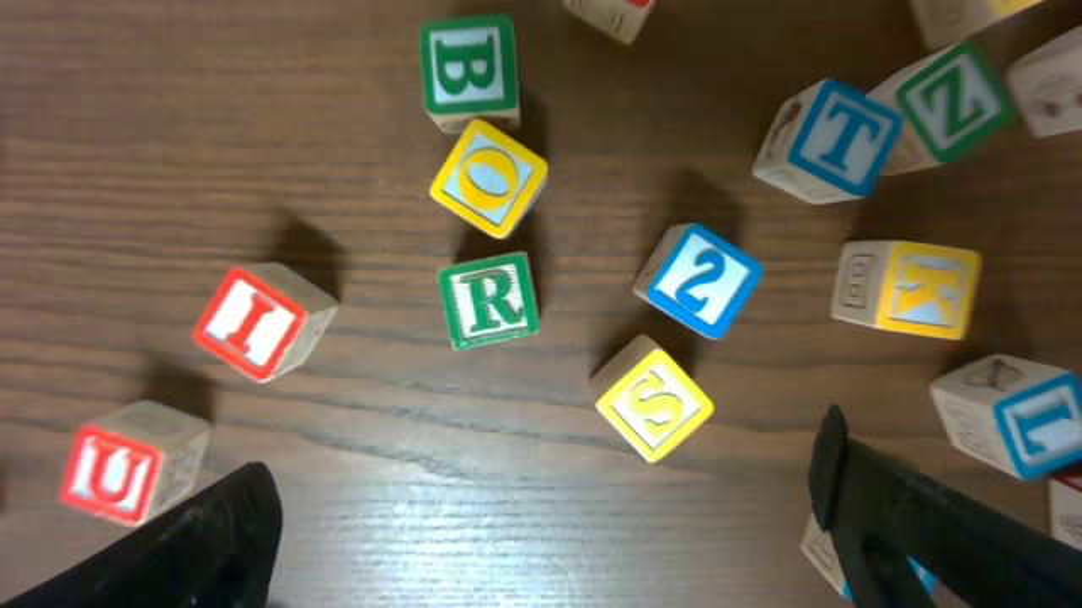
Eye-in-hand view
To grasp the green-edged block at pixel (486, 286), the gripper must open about 3 centimetres.
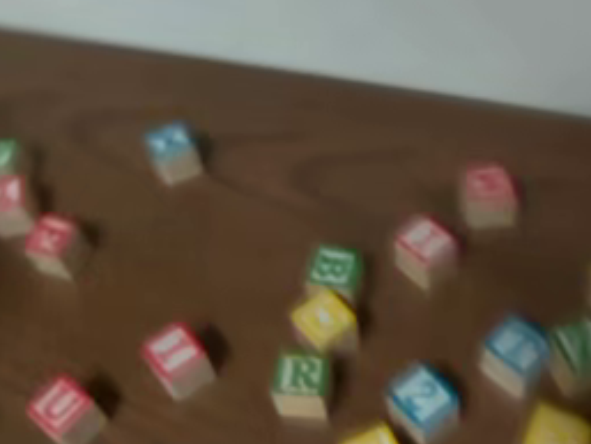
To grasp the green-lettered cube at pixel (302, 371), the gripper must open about 3 centimetres.
